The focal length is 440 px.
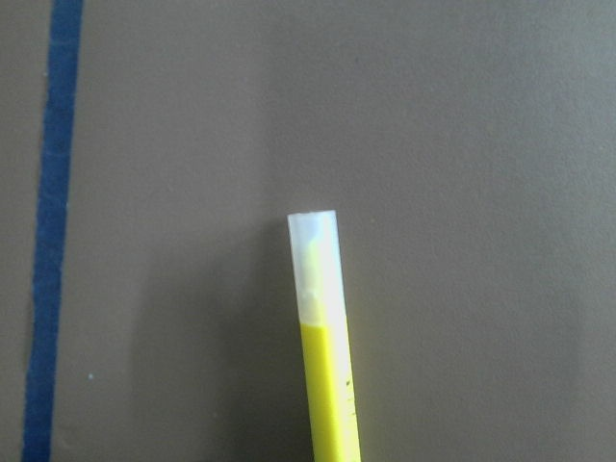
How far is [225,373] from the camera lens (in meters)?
0.156

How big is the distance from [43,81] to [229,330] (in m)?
0.104

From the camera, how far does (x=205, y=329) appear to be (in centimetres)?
15.4

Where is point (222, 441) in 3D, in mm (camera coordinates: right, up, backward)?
(-31, -75, -157)

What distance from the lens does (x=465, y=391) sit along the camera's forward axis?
0.158 m

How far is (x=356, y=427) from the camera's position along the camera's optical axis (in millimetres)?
150

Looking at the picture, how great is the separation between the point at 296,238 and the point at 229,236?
0.024m

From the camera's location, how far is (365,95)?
0.493 feet

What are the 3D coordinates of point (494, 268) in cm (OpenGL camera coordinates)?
(6.5, -1.3, -15.6)

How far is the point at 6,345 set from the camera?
0.153m

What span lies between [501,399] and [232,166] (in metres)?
0.126

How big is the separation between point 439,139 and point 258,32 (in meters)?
0.071

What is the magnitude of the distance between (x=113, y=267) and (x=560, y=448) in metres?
0.172

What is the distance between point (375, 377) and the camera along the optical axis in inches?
6.19

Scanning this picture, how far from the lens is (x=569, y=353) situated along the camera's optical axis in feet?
0.520

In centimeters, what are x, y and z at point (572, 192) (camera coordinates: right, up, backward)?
(9.1, 1.3, -15.5)

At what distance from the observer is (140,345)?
0.154 m

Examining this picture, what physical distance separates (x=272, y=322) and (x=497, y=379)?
8.2 cm
